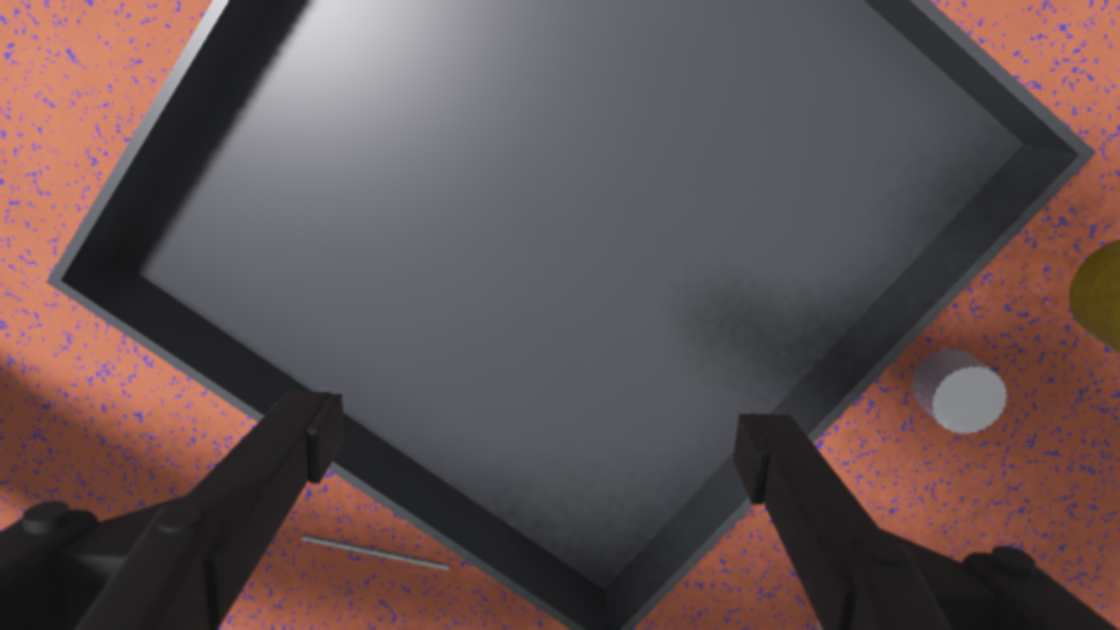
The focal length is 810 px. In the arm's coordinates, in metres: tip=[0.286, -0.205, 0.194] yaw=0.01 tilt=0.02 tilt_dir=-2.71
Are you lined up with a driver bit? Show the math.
Driver bit: at (375, 552)
Where the gripper would land: (562, 201)
Offset right in the image ≈ -0.084 m
Offset up in the image ≈ -0.184 m
Image right, in the arm's axes = (cos(yaw), sin(yaw)) = (cos(0.01), sin(0.01)) = (1.000, 0.010)
Image up, in the arm's axes = (-sin(yaw), cos(yaw)) = (-0.010, 1.000)
Move = offset right × image right + offset up × image up = -0.084 × (1.000, 0.010) + (-0.184) × (-0.010, 1.000) = (-0.082, -0.185) m
Goal = tip + move = (0.286, -0.205) + (-0.082, -0.185) = (0.204, -0.390) m
Length of the move = √((-0.082)² + (-0.185)²) = 0.202 m
Lined up (within 0.02 m)? 0.202 ≥ 0.02, so no
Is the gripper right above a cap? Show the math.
Cap: at (959, 391)
Where the gripper would land: (562, 201)
Offset right in the image ≈ 0.179 m
Offset up in the image ≈ -0.069 m
Image right, in the arm's axes = (cos(yaw), sin(yaw)) = (cos(0.01), sin(0.01)) = (1.000, 0.010)
Image up, in the arm's axes = (-sin(yaw), cos(yaw)) = (-0.010, 1.000)
Move = offset right × image right + offset up × image up = 0.179 × (1.000, 0.010) + (-0.069) × (-0.010, 1.000) = (0.180, -0.067) m
Goal = tip + move = (0.286, -0.205) + (0.180, -0.067) = (0.466, -0.272) m
Length of the move = √(0.180² + (-0.067)²) = 0.192 m
Lined up (within 0.02 m)? 0.192 ≥ 0.02, so no
